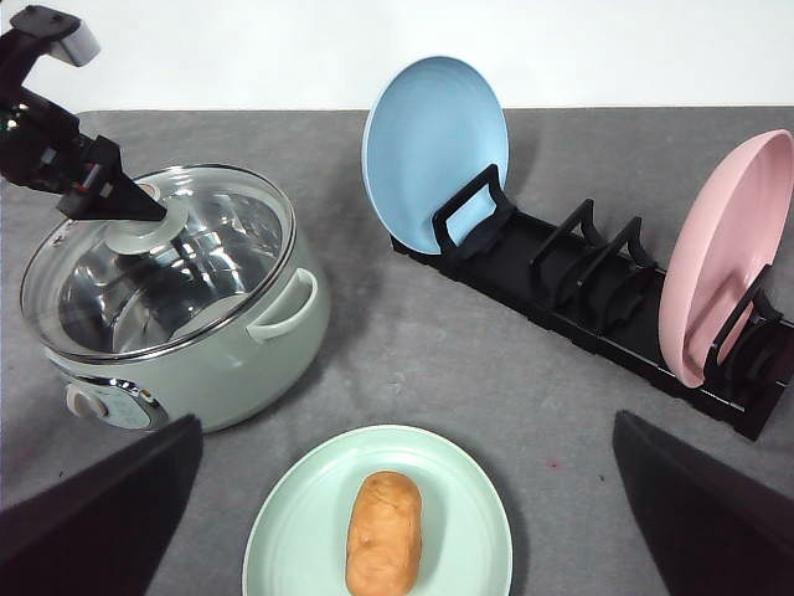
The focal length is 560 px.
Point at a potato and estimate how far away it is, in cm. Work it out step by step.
Pixel: (385, 534)
Endpoints: (349, 533), (419, 533)
Span in the image = 419 - 349 = 70 px
Actual span ≈ 5.0 cm
Distance from the camera = focal length · actual span / span in the image = 560 · 5.0 / 70 = 40.0 cm
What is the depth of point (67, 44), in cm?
39.5
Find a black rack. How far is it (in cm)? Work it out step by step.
Pixel: (579, 303)
Endpoints: (573, 342), (639, 218)
Span in the image = √((639 - 573)² + (342 - 218)²) = 140 px
Actual span ≈ 13.0 cm
Distance from the camera = focal length · actual span / span in the image = 560 · 13.0 / 140 = 52.0 cm
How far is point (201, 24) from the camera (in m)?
0.85
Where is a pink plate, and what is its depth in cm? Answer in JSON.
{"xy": [732, 230], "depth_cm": 46.4}
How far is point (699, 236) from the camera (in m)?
0.37
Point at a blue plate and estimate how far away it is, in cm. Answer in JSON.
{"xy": [437, 129], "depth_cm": 60.3}
